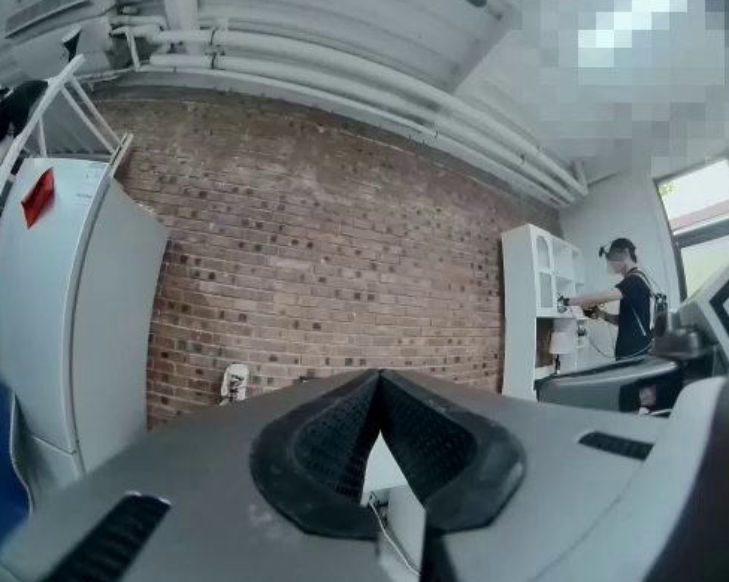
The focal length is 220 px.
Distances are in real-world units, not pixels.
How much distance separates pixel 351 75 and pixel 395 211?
882mm

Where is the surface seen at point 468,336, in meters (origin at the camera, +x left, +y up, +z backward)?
(-0.685, -0.314, -1.417)

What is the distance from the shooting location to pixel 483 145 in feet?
4.31

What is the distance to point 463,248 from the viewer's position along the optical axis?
146.7 cm

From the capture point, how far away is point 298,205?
3.691ft

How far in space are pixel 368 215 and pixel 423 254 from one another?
417 millimetres

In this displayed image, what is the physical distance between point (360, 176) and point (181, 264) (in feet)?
3.59

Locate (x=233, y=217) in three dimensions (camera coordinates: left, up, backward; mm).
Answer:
(667, 361, -1016)

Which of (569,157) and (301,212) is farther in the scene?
(569,157)

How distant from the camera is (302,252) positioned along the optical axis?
1120mm

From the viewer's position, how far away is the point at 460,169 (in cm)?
154.2

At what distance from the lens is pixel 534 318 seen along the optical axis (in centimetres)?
124.0

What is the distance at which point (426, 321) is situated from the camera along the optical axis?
132.2 cm

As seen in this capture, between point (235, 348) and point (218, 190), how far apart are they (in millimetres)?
806

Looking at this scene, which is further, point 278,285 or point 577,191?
point 577,191

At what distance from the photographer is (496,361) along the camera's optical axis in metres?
1.49

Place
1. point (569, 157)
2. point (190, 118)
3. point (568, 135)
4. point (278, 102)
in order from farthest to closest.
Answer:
point (569, 157) → point (568, 135) → point (278, 102) → point (190, 118)

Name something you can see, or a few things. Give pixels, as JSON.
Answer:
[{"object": "person", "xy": [626, 309]}]
